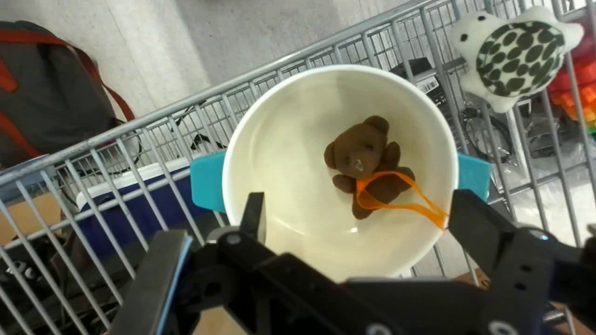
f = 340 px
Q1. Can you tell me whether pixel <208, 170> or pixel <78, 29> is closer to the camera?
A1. pixel <208, 170>

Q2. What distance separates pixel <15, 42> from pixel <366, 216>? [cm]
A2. 85.0

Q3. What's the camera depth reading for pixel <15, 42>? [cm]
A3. 70.9

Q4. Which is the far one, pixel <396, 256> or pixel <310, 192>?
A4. pixel <310, 192>

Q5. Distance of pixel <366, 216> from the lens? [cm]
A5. 21.9

